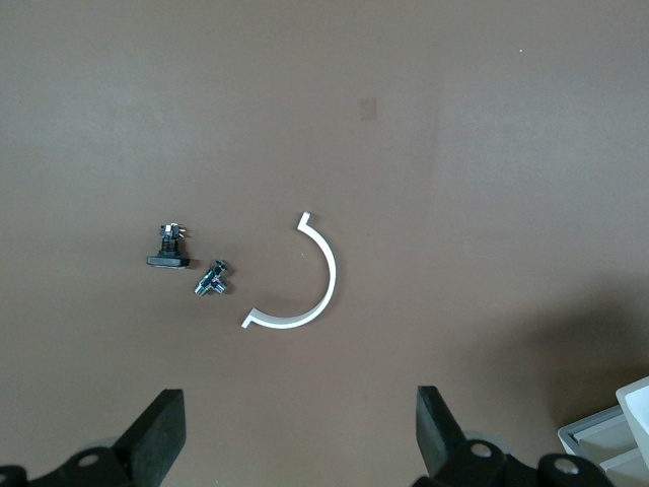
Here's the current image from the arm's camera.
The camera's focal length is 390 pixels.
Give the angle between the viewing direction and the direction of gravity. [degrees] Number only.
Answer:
9
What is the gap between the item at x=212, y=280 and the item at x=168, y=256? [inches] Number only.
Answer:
1.1
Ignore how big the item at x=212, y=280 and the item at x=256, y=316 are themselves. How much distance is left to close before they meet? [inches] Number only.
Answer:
1.9
